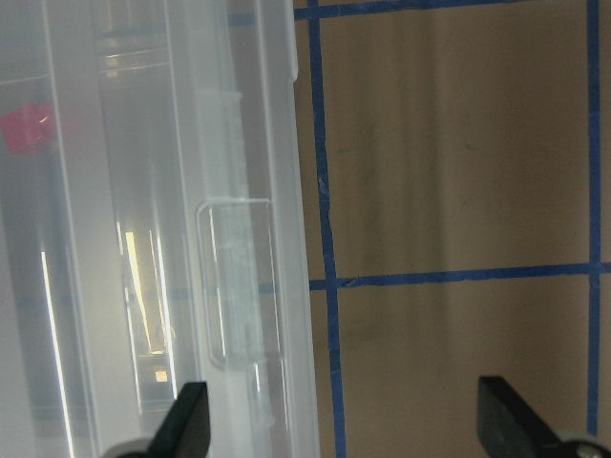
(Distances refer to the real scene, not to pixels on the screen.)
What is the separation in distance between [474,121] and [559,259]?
14.7 cm

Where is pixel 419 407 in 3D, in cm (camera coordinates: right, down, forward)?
(10.6, 17.0, 42.1)

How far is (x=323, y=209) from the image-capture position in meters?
0.40

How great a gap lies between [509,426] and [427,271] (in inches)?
11.36

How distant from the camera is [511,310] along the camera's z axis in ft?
1.33

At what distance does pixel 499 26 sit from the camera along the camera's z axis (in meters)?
0.38

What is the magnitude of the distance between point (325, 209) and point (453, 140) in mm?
128

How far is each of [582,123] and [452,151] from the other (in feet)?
0.38

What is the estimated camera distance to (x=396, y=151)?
1.288ft

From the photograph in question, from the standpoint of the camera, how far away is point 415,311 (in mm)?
410

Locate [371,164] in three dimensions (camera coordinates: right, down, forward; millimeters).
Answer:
(57, -57, 395)

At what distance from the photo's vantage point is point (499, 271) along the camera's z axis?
40.3 centimetres

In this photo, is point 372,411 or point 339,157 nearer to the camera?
point 339,157

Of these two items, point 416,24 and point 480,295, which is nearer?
point 416,24

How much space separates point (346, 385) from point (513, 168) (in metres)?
0.25

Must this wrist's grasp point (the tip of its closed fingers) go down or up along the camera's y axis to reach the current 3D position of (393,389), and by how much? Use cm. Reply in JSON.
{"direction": "down", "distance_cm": 9.4}

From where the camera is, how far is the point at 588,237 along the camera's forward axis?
396mm

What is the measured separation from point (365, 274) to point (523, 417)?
0.29 metres

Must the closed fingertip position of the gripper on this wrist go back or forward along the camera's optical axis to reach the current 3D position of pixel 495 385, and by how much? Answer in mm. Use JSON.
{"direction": "back", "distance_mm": 25}

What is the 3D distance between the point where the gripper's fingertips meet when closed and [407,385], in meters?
0.28

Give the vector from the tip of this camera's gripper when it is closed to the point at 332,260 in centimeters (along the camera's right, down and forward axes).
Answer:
(1.1, -2.8, 24.6)

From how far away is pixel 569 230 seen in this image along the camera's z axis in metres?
0.40

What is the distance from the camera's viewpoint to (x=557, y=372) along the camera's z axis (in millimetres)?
412

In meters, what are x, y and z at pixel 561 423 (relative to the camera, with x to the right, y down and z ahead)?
(0.241, 0.184, 0.418)

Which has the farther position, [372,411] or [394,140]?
[372,411]
